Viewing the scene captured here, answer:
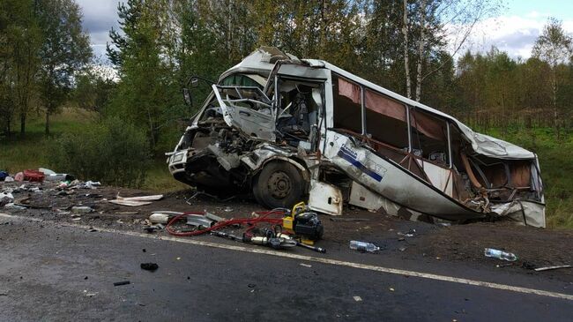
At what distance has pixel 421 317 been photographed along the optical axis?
325cm

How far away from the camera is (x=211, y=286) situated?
378cm

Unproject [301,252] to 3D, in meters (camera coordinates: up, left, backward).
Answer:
(-0.98, -0.17, -4.84)

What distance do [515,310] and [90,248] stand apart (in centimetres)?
413

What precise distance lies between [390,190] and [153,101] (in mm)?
23001

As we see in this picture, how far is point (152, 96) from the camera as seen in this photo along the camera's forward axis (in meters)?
27.2

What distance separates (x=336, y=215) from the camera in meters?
6.73

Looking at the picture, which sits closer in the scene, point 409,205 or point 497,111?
point 409,205

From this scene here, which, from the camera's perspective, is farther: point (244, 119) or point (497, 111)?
point (497, 111)

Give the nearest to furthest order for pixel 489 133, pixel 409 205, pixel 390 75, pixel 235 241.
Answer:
pixel 235 241, pixel 409 205, pixel 390 75, pixel 489 133

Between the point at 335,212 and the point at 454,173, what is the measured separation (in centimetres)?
223

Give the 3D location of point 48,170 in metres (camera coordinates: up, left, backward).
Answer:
(-0.27, 6.67, -12.66)

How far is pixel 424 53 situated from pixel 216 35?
1108cm

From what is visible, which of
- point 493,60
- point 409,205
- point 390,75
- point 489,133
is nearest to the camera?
point 409,205

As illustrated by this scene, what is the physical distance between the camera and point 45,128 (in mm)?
41906

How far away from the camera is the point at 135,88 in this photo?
27.2 m

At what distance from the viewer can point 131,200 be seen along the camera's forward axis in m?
7.74

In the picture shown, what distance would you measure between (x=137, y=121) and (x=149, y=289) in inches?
1017

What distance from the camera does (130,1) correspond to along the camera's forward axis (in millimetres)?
31656

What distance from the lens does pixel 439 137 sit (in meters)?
7.70

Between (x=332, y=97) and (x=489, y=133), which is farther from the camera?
(x=489, y=133)

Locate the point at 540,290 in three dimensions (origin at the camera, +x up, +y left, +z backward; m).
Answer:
(-1.11, -2.18, -3.86)

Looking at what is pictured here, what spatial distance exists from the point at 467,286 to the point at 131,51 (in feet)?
88.2
